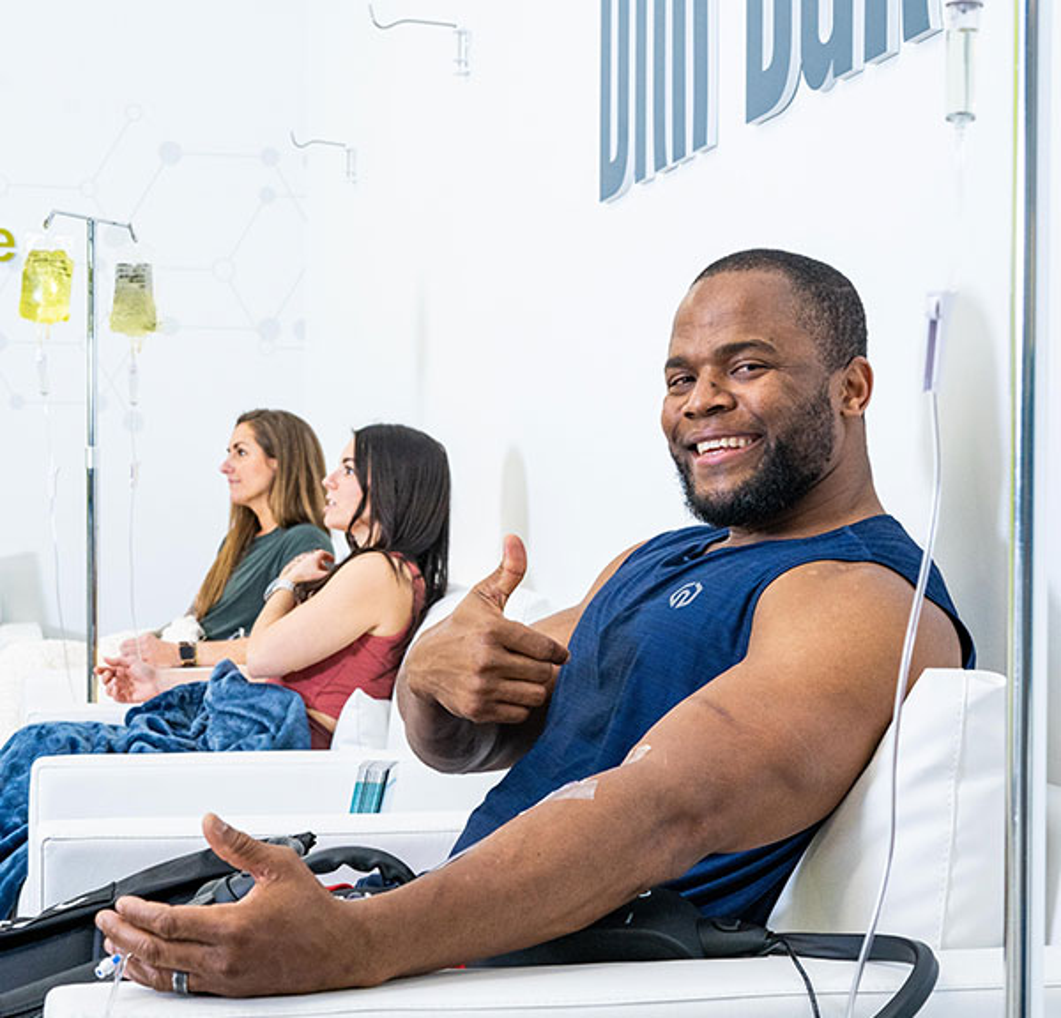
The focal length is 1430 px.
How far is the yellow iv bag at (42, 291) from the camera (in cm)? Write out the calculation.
Edges: (46, 249), (47, 325)
Physical span ≈ 20.0 cm
Span in the image = √((47 − 46)² + (325 − 249)²) = 76 px
Depth = focal length × physical span / span in the image = 1430 × 20.0 / 76 = 376.3 cm
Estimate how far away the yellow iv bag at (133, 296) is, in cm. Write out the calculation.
Edges: (133, 263), (133, 338)
Physical span ≈ 19.3 cm
Span in the image = 338 − 263 = 75 px
Depth = focal length × physical span / span in the image = 1430 × 19.3 / 75 = 368.0 cm
